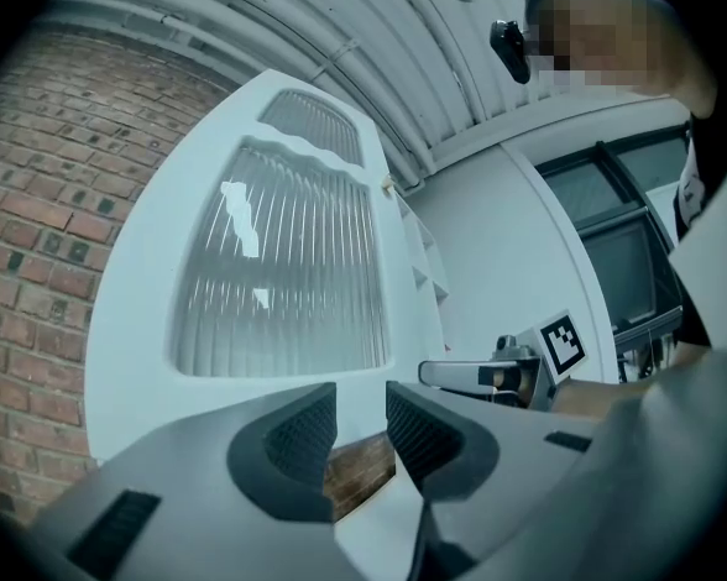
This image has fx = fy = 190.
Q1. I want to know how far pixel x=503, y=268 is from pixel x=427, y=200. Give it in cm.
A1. ~81.2 centimeters

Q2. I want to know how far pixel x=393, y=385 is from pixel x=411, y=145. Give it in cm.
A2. ~136.1 centimeters

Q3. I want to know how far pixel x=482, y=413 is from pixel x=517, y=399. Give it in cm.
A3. ~15.9 centimeters

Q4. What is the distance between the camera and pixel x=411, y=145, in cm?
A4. It's about 99.9 centimeters away.

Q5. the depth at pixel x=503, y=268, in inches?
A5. That's 38.5 inches.

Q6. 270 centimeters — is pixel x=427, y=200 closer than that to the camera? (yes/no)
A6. Yes

